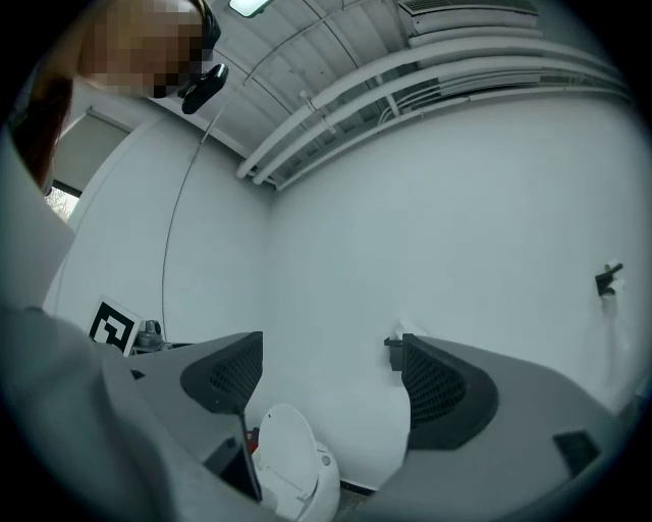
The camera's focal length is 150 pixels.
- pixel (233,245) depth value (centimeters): 116.4
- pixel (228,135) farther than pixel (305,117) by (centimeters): 18.2
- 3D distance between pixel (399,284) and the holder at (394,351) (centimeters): 29.6
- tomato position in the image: no tomato in this image
